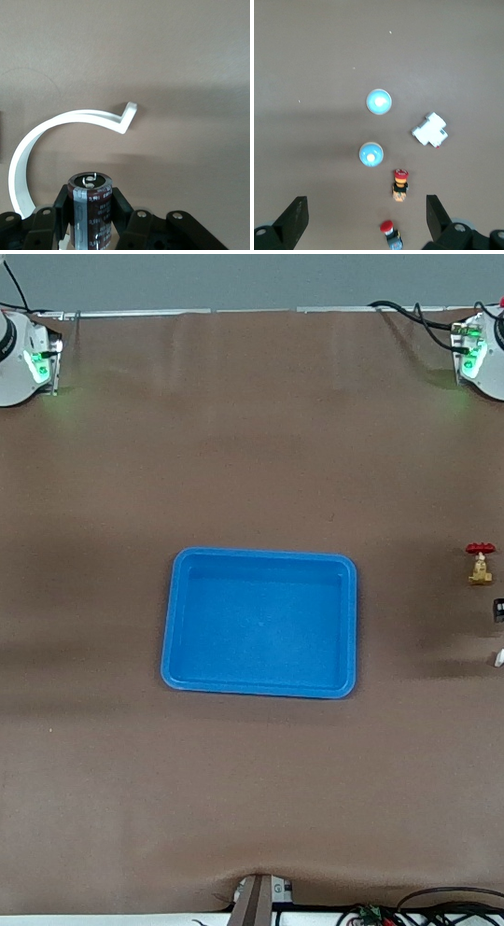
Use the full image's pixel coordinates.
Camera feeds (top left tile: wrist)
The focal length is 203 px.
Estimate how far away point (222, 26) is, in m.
0.180
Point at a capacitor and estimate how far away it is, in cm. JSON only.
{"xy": [90, 209], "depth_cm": 12.6}
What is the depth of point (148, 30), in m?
0.187
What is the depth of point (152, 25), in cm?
18.6
